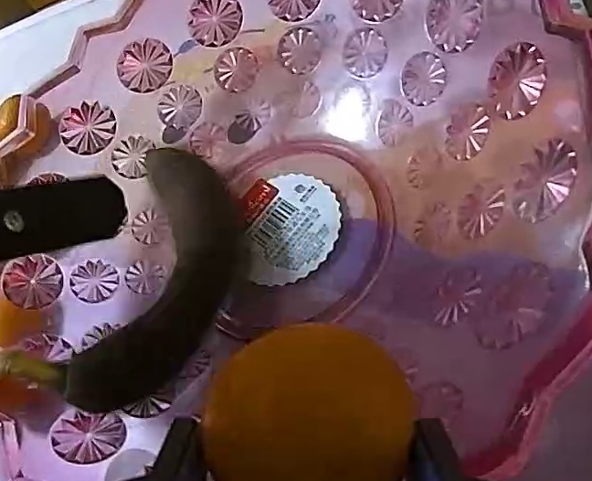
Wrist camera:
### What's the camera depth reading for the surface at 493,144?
Approximately 19.2 cm

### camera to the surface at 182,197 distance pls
Approximately 23.1 cm

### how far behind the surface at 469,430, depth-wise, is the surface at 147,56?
Approximately 14.3 cm

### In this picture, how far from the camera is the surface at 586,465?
Approximately 16.0 cm

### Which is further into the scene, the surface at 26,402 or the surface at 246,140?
The surface at 246,140

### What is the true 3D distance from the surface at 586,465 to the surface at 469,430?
Approximately 7.2 cm

